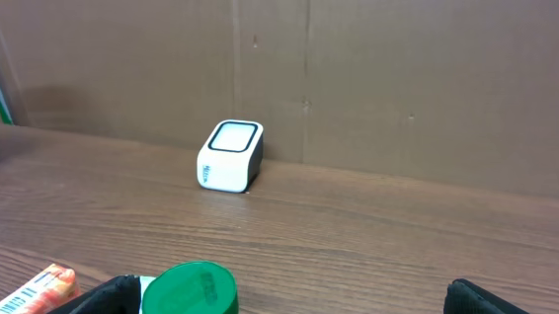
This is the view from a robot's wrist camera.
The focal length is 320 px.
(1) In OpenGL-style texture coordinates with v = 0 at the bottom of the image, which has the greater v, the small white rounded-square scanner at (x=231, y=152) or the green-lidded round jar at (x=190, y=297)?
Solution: the small white rounded-square scanner
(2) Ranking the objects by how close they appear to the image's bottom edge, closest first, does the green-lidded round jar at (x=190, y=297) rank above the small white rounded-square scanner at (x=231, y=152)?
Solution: yes
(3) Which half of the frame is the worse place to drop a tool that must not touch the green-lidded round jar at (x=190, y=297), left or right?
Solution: left
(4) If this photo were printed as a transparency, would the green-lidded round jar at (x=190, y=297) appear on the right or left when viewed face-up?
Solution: left
